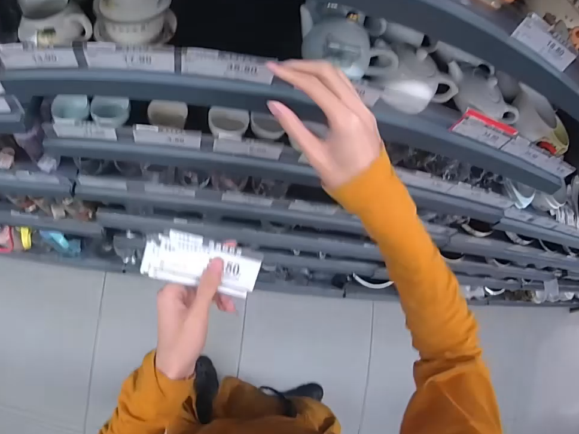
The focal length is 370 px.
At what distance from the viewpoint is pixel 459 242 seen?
0.914 meters

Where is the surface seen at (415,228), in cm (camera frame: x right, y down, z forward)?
(12.2, 1.0, 33.9)

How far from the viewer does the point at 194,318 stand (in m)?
0.323

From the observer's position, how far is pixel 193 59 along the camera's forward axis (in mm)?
355

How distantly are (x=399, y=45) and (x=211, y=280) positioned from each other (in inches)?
14.33

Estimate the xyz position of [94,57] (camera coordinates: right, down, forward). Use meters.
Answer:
(-0.198, -0.179, 0.329)

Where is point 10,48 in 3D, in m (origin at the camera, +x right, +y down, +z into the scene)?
(-0.290, -0.199, 0.288)

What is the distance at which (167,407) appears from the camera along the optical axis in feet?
1.045

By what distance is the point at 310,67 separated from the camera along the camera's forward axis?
304mm

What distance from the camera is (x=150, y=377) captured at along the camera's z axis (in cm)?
31.4

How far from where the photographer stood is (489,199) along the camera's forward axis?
0.653 metres

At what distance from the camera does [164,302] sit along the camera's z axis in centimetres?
32.9

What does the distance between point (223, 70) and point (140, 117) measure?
0.689 feet

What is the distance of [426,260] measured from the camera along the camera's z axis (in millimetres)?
343

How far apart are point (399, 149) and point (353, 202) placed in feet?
1.070

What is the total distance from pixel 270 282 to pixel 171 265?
1099 millimetres

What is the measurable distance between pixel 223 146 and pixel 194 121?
5.7cm
